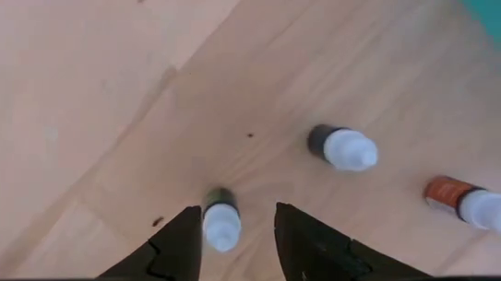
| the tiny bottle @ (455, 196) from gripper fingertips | 12.0cm |
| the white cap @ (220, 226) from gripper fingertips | 2.1cm |
